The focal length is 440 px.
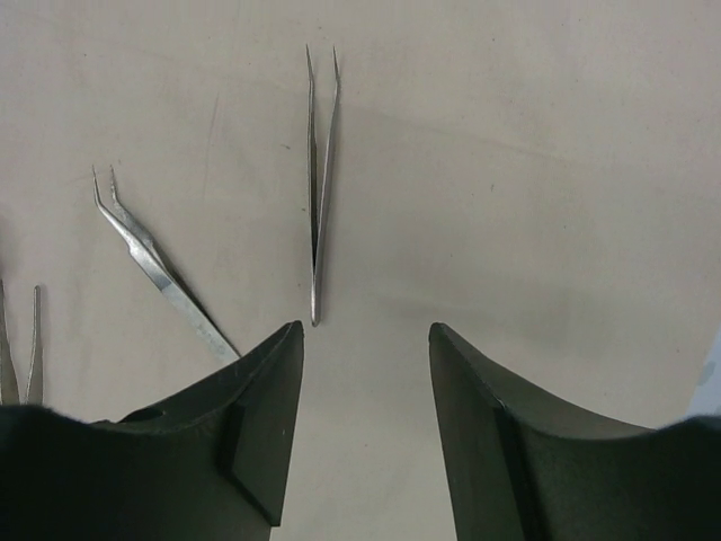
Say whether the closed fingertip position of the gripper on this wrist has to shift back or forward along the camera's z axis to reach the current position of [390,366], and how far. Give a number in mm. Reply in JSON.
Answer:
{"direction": "forward", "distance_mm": 66}

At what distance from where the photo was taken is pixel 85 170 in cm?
20.2

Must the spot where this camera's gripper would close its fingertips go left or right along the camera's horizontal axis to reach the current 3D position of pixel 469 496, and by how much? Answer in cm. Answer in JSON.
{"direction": "right", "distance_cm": 2.2}

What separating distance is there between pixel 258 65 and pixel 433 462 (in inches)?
8.05

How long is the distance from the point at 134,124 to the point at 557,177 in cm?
18.8

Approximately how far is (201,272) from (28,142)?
9.7 cm

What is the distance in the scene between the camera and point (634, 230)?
194mm

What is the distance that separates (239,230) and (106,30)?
0.330 ft

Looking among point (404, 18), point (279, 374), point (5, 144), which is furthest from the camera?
point (5, 144)

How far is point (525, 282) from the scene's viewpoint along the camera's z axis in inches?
7.94

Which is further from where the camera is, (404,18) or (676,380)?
(676,380)

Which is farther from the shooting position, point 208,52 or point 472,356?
point 208,52

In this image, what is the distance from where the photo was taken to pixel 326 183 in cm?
19.4

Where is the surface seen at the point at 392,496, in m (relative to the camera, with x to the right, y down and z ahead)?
(0.012, 0.115, 0.231)

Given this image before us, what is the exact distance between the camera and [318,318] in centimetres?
21.1

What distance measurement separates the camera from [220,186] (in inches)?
7.88

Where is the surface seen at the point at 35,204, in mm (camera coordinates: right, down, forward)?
(-158, -35, 208)

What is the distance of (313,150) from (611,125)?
0.415 feet

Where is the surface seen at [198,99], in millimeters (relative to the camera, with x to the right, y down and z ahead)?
(-75, -78, 192)

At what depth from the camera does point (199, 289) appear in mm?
212

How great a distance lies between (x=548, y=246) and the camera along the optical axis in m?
0.197

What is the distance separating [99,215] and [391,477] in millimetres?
193

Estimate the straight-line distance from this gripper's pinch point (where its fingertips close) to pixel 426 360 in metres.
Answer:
0.073

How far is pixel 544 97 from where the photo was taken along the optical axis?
0.183m

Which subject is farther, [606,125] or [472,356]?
[606,125]

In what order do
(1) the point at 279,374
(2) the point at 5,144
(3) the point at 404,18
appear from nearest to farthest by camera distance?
(1) the point at 279,374
(3) the point at 404,18
(2) the point at 5,144

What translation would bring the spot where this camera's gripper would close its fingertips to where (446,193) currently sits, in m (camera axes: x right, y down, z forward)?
(0.035, -0.055, 0.045)
